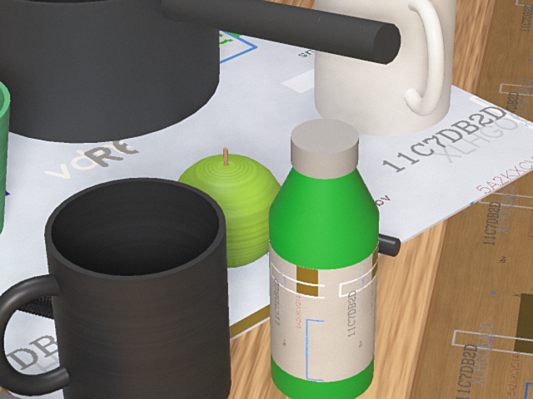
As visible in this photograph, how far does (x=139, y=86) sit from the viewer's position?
88.3 centimetres

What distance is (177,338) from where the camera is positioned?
2.117 ft

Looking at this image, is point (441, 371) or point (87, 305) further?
point (441, 371)

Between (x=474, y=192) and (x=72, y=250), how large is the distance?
0.27m

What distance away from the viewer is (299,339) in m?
0.68

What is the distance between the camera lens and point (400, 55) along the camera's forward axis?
868 mm

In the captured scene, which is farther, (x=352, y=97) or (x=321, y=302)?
(x=352, y=97)

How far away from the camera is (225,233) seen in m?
0.65

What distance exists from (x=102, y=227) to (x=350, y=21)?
175 millimetres

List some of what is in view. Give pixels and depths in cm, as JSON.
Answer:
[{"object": "mug", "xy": [397, 83], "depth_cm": 87.9}]

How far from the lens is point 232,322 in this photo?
2.448 feet

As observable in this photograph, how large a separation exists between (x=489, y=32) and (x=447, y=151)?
18.4cm

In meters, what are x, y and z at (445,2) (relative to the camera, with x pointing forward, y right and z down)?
(0.865, 0.106, -0.117)

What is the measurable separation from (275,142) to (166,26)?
0.319ft

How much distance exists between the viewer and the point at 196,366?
66.1 centimetres

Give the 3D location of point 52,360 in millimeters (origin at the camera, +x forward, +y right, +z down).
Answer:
(723, -106, 80)

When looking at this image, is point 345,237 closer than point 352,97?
Yes

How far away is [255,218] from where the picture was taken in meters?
0.75
